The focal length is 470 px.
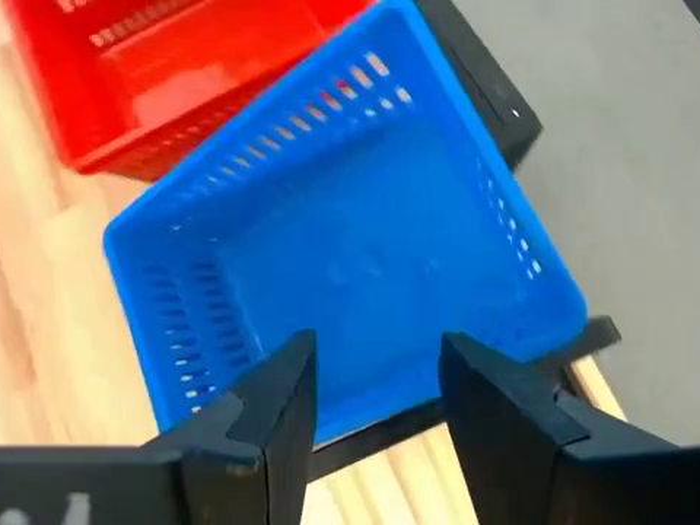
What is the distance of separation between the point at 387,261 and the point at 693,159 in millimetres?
1277

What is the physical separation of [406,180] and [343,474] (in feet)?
0.882

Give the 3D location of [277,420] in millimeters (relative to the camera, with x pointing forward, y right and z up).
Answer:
(63, -10, -21)

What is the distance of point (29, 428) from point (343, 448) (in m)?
0.342

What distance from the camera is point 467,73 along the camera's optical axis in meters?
0.824

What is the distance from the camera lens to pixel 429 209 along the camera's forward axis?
19.4cm

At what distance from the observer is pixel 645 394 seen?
1.075m

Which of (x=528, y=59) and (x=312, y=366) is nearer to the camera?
(x=312, y=366)

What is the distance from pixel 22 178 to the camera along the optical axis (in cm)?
44.7

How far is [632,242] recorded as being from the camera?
44.52 inches

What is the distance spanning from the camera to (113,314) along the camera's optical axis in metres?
0.411

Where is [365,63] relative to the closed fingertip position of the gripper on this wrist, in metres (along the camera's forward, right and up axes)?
(0.054, -0.003, 0.088)

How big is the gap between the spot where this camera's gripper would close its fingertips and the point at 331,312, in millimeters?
111

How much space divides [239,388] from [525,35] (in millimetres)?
1425

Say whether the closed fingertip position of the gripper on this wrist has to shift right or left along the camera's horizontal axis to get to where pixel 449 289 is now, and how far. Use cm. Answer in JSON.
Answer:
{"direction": "right", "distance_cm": 3.2}

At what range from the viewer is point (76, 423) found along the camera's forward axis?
0.396m

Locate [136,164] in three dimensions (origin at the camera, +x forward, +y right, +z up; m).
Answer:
(0.222, -0.102, 0.047)

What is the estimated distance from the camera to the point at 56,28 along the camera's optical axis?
24.4 cm

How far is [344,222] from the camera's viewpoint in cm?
21.2

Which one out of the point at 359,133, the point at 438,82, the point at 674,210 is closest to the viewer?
the point at 438,82

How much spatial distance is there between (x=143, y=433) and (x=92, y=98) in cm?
27.4

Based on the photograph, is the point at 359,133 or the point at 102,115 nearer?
the point at 359,133

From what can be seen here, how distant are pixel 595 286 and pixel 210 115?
3.677 ft

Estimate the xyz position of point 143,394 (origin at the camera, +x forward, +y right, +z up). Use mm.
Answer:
(395, -176, -112)

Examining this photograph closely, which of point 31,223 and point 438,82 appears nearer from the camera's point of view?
point 438,82

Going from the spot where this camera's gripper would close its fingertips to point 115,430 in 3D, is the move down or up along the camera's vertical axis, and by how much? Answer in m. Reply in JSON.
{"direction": "down", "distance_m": 0.123}

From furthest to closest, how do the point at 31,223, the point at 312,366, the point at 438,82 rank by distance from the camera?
the point at 31,223
the point at 438,82
the point at 312,366
